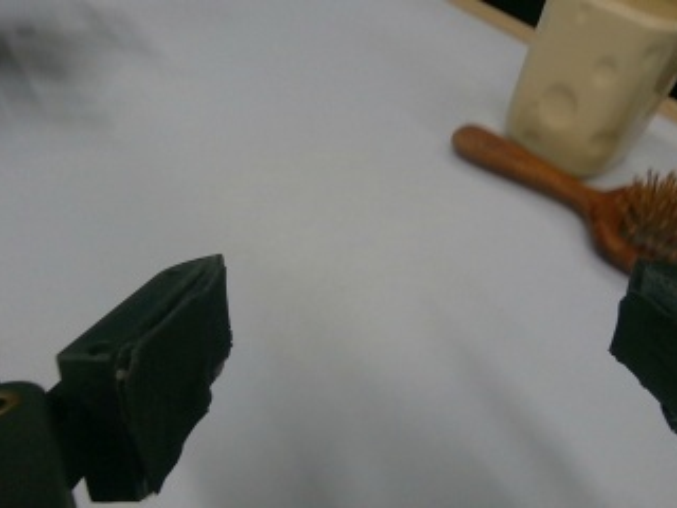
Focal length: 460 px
How far are the cup at (606,81) and the hairbrush at (659,227) from each other, in m? Answer: 0.09
From where the camera sits, does point (513,178) lie nearer than the hairbrush at (659,227)? Answer yes or no. Answer: No
For this image, is the camera closer to point (631,149) or not, when compared with the cup at (606,81)? Answer yes or no. Answer: No
how far is point (513,178) from point (104,85) in real life
Answer in m. Answer: 0.31
Please report the distance between the lens and point (479,434). Answer in m. Answer: 0.19
How far does point (104,85) lie from the point of view of this shot, in m? Answer: 0.36
Of the two, point (502,79) and point (121,282), which one is farther back? Answer: point (502,79)
Please tell me the depth of point (176,331) as seen from the camera. Answer in m. Answer: 0.07
